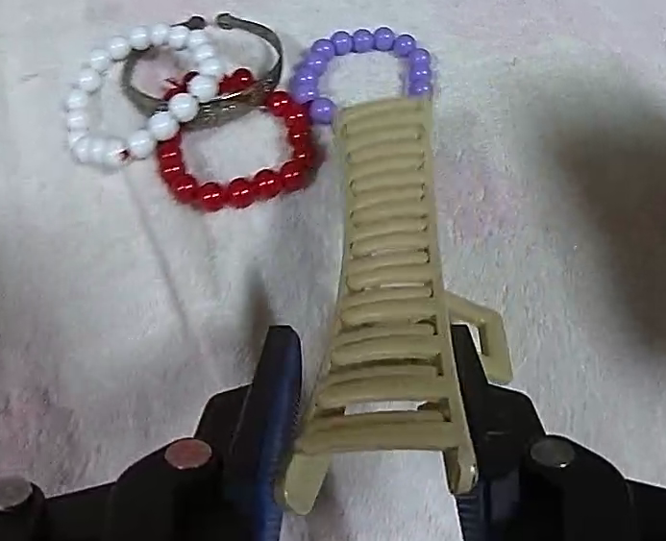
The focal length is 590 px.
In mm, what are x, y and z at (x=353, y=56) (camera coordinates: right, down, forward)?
(8, -86, 227)

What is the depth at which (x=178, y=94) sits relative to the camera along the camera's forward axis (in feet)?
0.67

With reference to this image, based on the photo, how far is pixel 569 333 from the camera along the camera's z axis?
0.582 feet

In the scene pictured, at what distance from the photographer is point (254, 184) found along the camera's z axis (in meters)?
0.19

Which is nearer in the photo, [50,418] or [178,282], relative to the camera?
[50,418]

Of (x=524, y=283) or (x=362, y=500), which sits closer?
(x=362, y=500)

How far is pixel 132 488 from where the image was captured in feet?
0.24

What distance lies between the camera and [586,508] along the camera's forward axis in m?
0.07

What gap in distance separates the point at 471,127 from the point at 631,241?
0.07 metres

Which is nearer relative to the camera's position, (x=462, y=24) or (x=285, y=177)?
(x=285, y=177)

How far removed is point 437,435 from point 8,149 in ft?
0.62

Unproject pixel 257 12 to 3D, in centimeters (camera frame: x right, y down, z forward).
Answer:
(-3.4, -11.0, 23.4)

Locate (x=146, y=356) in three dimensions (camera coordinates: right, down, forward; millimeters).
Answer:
(-54, 26, 164)

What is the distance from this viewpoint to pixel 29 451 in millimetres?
146

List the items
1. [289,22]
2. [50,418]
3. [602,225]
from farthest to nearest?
[289,22]
[602,225]
[50,418]

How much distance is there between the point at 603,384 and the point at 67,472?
0.524 ft

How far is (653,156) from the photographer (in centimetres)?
21.9

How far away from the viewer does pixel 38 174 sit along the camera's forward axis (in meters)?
0.19

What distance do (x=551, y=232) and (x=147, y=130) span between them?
0.14 meters

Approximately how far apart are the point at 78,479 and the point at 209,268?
0.07 metres

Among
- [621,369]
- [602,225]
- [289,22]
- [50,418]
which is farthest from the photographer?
[289,22]

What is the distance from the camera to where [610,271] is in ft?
0.62

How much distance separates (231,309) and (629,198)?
0.501 ft
